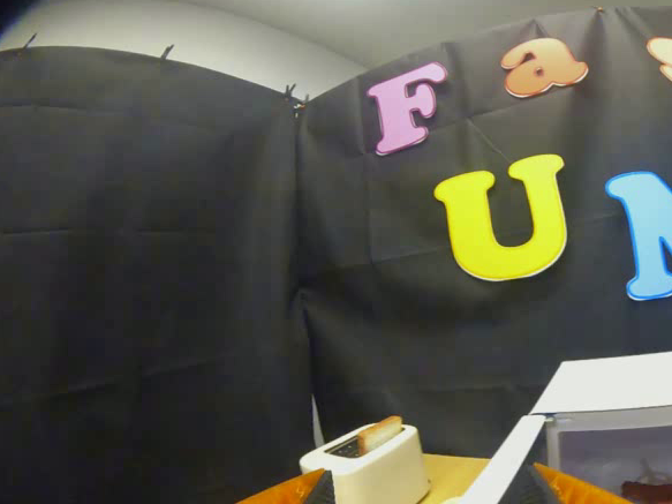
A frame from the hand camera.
Query: Is pixel (621, 382) less than 14 cm from the camera? Reply YES or NO.
Result: NO
Query: Find the depth of pixel (263, 88).
Result: around 113.8 cm
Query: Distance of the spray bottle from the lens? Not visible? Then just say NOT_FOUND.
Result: NOT_FOUND
